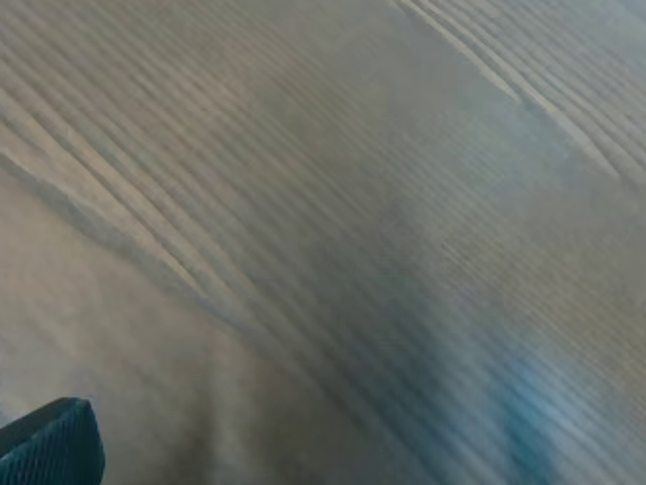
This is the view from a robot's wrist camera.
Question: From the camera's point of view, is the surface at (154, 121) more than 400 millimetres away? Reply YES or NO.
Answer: NO

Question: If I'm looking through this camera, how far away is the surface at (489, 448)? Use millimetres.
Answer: 212

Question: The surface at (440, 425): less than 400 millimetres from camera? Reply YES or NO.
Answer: YES

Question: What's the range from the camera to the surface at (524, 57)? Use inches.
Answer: 12.7

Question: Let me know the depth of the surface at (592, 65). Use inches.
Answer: 13.2

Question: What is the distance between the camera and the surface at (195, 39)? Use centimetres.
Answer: 27.0

